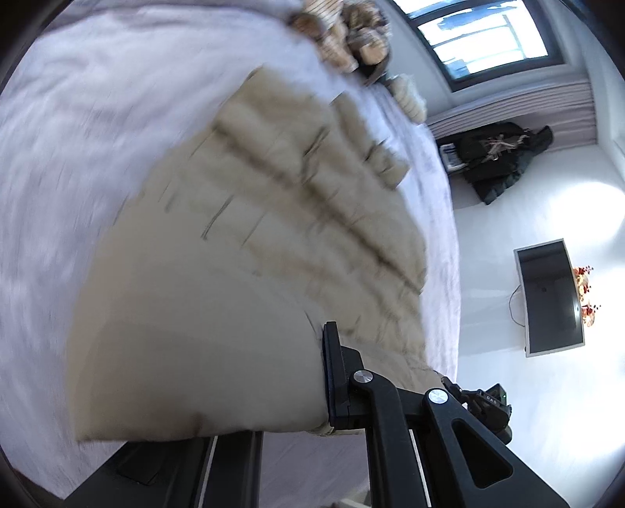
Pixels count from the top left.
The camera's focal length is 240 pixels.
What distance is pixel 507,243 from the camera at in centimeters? 134.9 cm
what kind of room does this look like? a bedroom
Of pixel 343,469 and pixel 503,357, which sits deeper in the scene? Pixel 503,357
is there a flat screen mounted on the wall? Yes, a flat screen is on the white wall at the right.
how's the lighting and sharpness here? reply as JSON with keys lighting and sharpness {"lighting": "bright, with glare on the white wall", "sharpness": "somewhat soft and smeared"}
